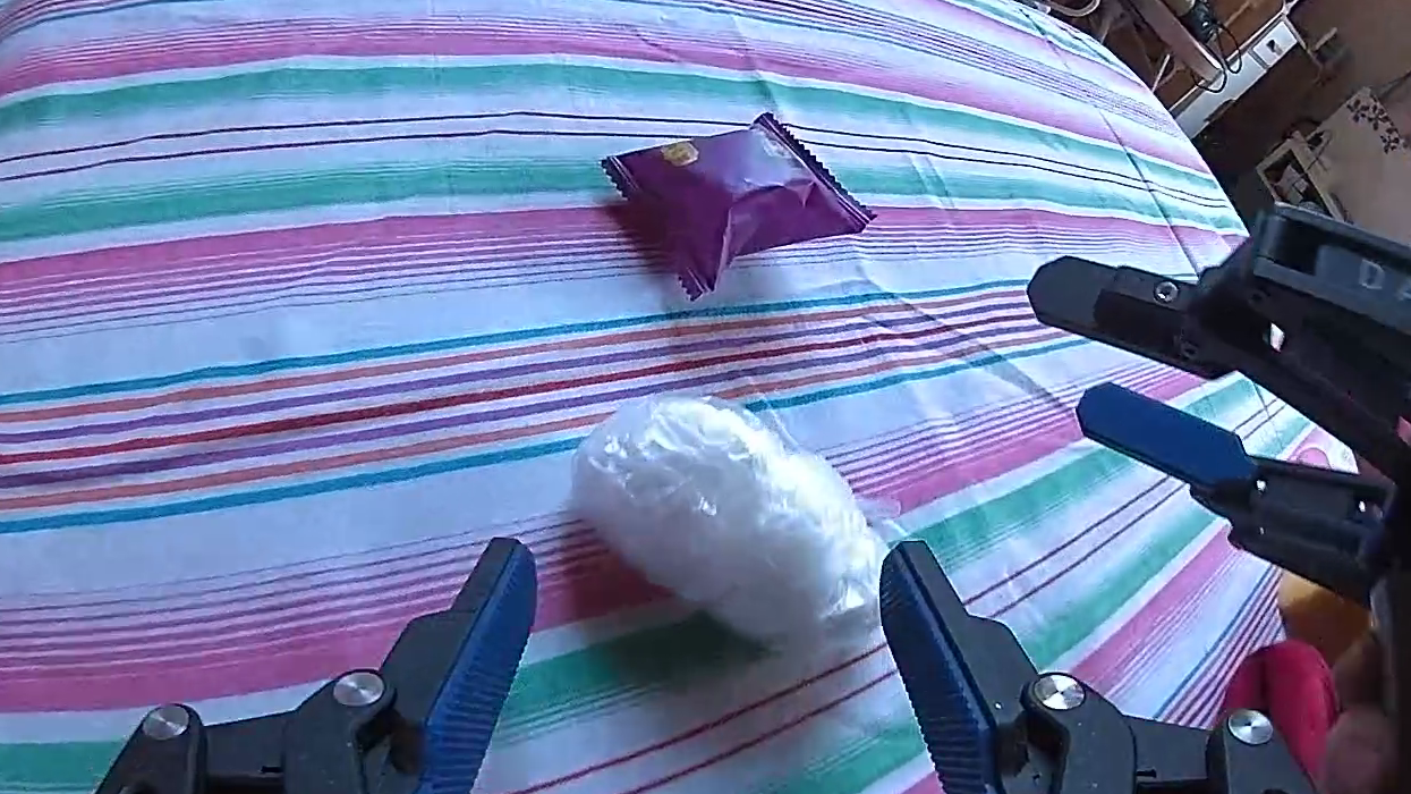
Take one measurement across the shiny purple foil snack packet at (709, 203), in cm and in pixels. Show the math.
Actual size ~ 5.8 cm
Edge pixels: (635, 234), (817, 160)
Size in pixels = sqrt((817 - 635)**2 + (234 - 160)**2) = 196 px
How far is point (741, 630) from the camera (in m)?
0.140
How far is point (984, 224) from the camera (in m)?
0.285
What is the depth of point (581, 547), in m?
0.149
